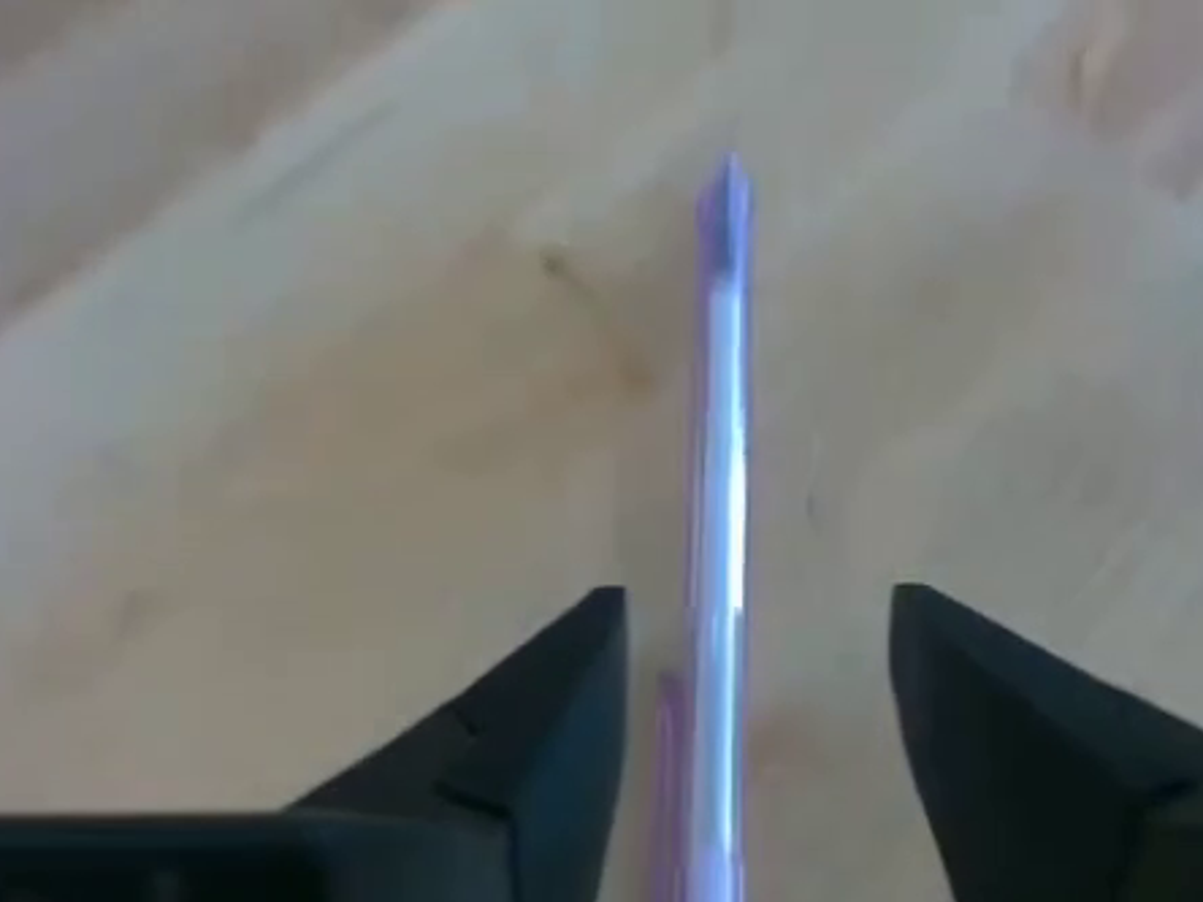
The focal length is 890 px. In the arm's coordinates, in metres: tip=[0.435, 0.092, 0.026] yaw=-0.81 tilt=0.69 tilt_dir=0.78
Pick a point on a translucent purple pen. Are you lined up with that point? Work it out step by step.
Translucent purple pen: pixel (703, 700)
Spot straight below the gripper: (764, 665)
Offset right in the picture ≈ -0.009 m
Offset up in the picture ≈ -0.005 m
Picture right, in the arm's axes = (cos(yaw), sin(yaw)) = (cos(-0.81), sin(-0.81)) = (0.689, -0.724)
Picture up, in the arm's axes = (-sin(yaw), cos(yaw)) = (0.724, 0.689)
Move = offset right · picture right + offset up · picture up = -0.009 · (0.689, -0.724) + (-0.005) · (0.724, 0.689) = (-0.010, 0.003) m
Target = tip + move = (0.435, 0.092) + (-0.010, 0.003) = (0.425, 0.095) m
Length of the move = √((-0.010)² + 0.003²) = 0.010 m
Lined up (within 0.02 m)? 0.010 < 0.02, so yes
